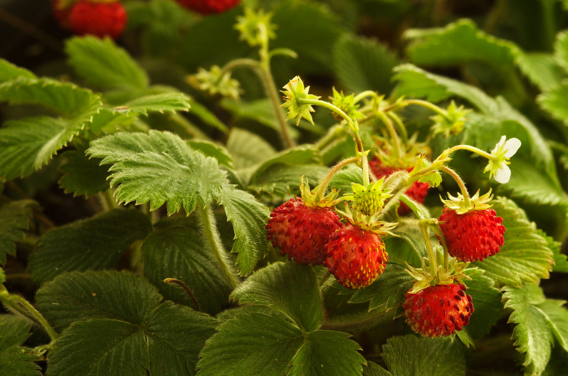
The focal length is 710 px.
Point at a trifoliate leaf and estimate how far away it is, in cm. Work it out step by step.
Position in the image: (159, 170)
Endpoints: (89, 149), (220, 189)
Span in pixels = sqrt((220 - 89)^2 + (189 - 149)^2) = 137 px
Physical span ≈ 2.6 cm
Depth = focal length * physical span / span in pixels = 710 * 2.6 / 137 = 13.5 cm
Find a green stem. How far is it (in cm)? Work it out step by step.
Position in the image: (215, 242)
Endpoints: (198, 200), (233, 287)
Span in pixels = sqrt((233 - 198)^2 + (287 - 200)^2) = 94 px
Physical span ≈ 1.9 cm
Depth = focal length * physical span / span in pixels = 710 * 1.9 / 94 = 14.4 cm
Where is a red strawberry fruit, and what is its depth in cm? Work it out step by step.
Position in the image: (302, 230)
Endpoints: (267, 224), (333, 233)
Span in pixels = sqrt((333 - 267)^2 + (233 - 224)^2) = 67 px
Physical span ≈ 1.2 cm
Depth = focal length * physical span / span in pixels = 710 * 1.2 / 67 = 12.7 cm
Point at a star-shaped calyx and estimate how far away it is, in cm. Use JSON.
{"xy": [296, 100], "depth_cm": 12.4}
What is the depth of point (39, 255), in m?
0.152
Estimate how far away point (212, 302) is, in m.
0.144
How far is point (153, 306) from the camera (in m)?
0.138
